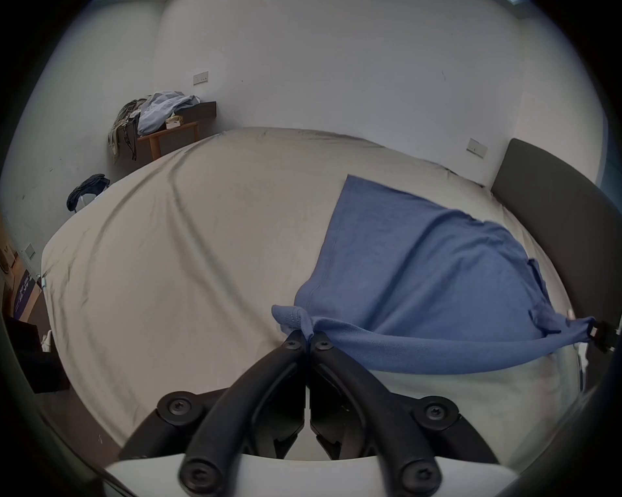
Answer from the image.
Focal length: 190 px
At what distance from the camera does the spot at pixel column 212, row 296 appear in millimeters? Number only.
186
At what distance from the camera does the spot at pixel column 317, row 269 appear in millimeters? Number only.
231
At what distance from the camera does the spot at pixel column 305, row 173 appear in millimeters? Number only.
479
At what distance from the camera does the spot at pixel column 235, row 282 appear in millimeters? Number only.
204
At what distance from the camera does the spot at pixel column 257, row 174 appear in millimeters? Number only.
443
